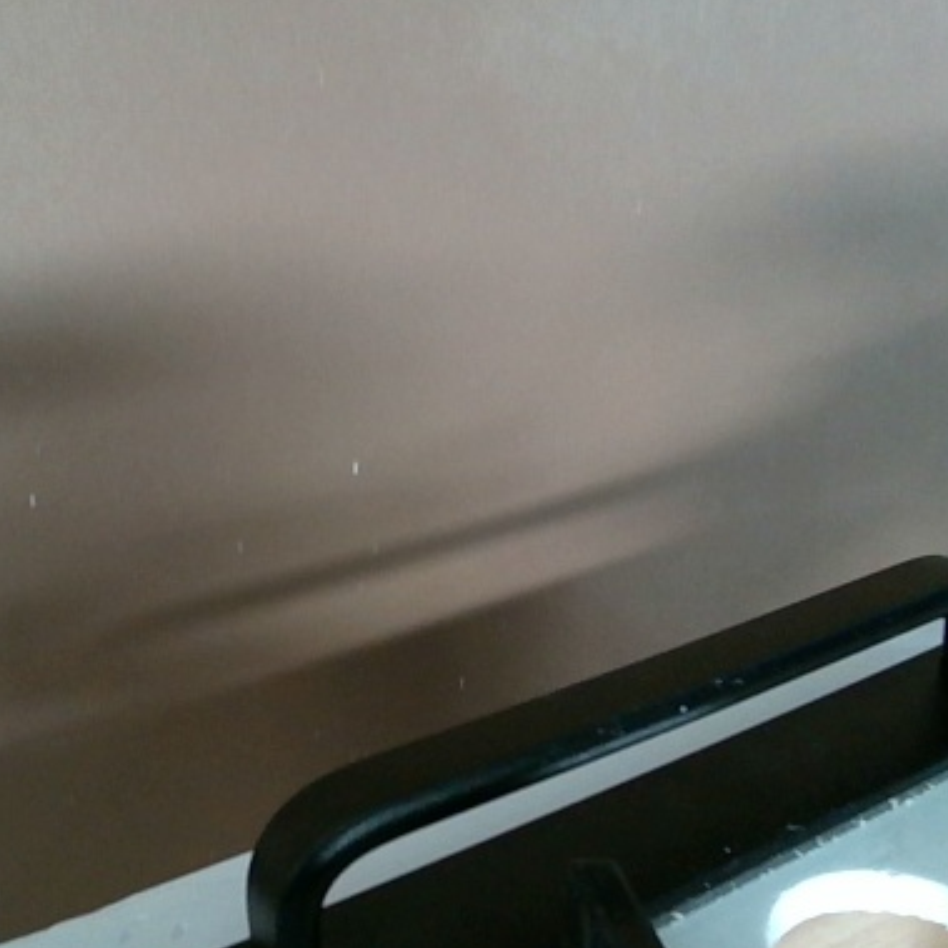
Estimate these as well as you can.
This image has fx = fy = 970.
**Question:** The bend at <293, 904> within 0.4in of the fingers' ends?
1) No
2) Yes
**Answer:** 1)

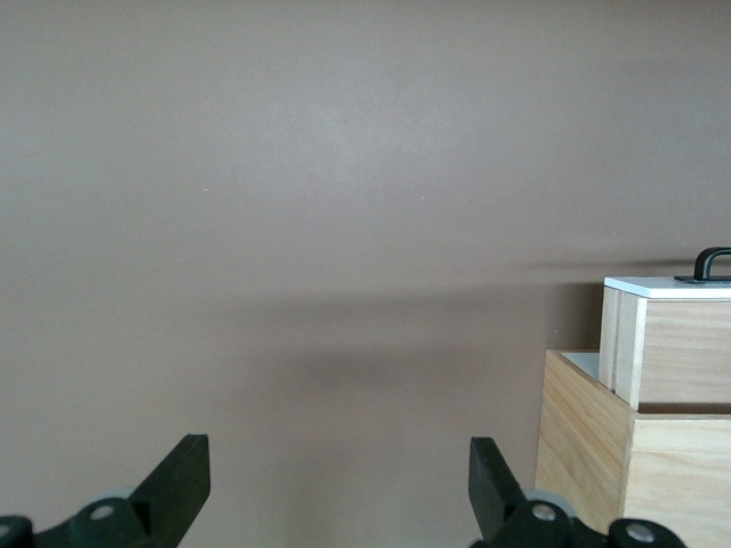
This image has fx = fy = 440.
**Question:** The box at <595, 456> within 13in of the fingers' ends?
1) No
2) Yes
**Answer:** 1)

